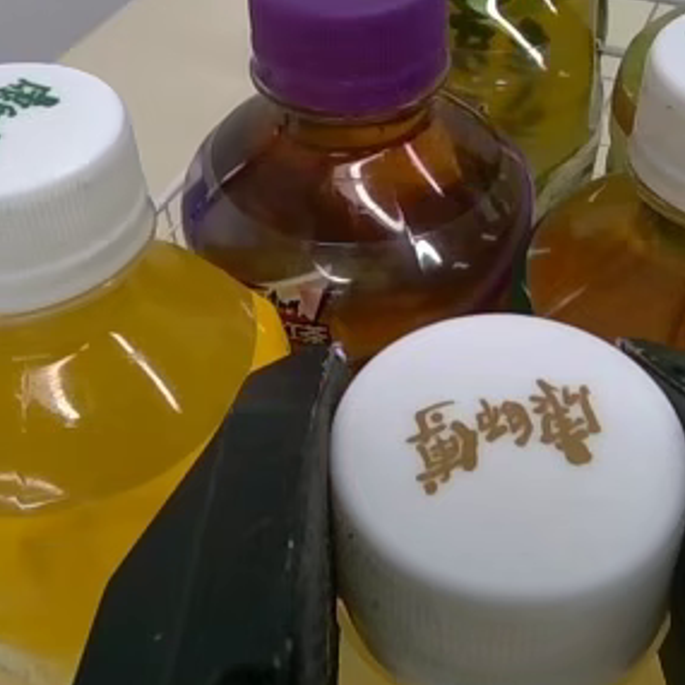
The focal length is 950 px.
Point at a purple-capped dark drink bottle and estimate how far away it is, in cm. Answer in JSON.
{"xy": [352, 193], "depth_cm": 15.7}
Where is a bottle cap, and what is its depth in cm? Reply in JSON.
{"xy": [510, 460], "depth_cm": 7.6}
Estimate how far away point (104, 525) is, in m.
0.12
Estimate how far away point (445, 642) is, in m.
0.07
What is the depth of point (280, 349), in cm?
14.2
